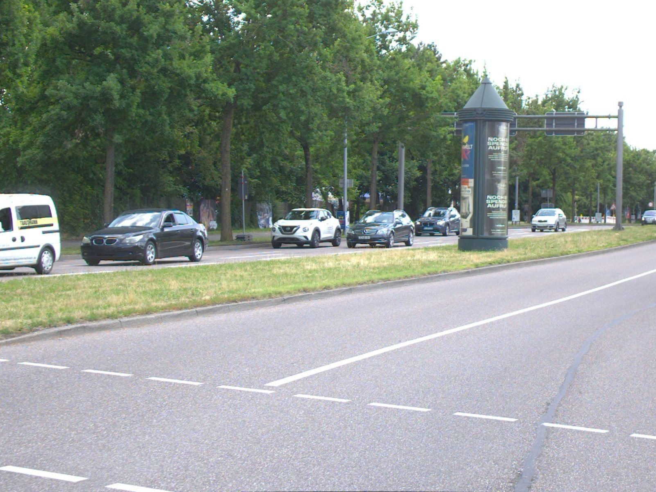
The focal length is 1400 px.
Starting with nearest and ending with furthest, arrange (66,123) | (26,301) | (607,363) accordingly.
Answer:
(607,363) → (26,301) → (66,123)

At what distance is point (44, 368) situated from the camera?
39.8ft

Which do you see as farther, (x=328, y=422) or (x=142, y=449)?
(x=328, y=422)

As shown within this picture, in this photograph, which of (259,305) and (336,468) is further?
(259,305)

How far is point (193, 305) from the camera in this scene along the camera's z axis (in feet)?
58.7

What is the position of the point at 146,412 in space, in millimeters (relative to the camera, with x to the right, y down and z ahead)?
(-1280, 1169, 9944)

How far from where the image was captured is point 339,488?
24.8 feet

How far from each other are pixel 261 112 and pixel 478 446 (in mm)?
49225

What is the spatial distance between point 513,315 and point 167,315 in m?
5.68

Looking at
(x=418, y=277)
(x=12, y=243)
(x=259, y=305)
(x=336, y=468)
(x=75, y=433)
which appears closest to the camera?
(x=336, y=468)

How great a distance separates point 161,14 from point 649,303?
84.8 ft

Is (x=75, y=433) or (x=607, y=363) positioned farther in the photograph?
(x=607, y=363)

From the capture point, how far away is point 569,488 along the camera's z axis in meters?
7.94

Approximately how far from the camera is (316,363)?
527 inches

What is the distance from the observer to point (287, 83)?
173 feet

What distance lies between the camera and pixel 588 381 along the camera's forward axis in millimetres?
13070

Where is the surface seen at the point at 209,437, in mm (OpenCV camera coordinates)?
(-769, 1231, 9107)

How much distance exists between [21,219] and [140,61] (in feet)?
61.4

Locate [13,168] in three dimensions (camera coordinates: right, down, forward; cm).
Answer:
(-1174, -287, 5257)

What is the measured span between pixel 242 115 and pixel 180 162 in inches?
290

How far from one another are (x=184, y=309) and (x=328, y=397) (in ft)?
21.3

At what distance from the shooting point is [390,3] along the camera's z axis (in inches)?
2887

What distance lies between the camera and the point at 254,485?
767 cm
